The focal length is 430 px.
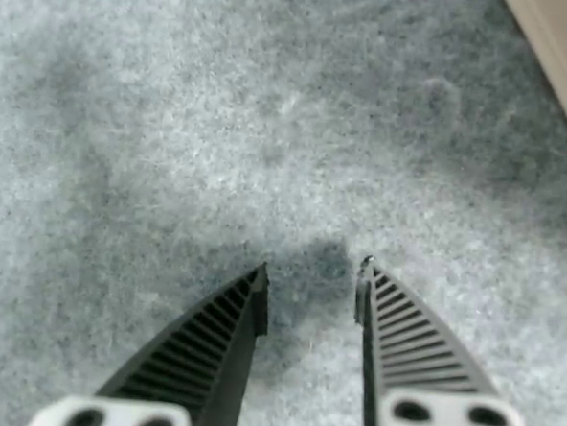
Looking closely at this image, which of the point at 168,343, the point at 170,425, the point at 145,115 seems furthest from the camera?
the point at 145,115

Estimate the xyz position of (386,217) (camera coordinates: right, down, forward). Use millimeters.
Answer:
(31, 1, 130)

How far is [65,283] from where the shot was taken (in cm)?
15.0

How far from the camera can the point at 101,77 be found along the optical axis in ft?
0.50

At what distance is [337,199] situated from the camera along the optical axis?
5.23 inches

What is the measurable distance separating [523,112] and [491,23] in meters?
0.03

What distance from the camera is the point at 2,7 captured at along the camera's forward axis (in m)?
0.16

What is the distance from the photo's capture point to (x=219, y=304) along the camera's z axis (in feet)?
0.37

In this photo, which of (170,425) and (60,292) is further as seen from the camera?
(60,292)

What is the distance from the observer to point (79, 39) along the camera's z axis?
0.15 meters

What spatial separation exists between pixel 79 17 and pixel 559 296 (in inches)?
7.05

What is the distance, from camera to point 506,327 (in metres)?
0.12

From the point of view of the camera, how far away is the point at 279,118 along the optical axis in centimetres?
13.8

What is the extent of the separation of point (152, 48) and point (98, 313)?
0.300ft

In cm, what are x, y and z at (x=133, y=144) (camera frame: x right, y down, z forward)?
(-5.1, -2.3, 14.8)

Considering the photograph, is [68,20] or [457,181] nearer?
[457,181]

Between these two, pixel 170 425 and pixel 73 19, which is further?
pixel 73 19

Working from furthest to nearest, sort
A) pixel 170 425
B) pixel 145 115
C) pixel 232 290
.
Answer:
pixel 145 115
pixel 232 290
pixel 170 425

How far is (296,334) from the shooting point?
5.19 inches

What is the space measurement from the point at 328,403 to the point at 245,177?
73mm

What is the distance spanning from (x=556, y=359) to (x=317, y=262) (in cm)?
7.1

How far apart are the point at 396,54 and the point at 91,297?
0.13 m

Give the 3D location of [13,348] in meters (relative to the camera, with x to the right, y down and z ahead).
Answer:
(-0.095, 0.048, 0.154)
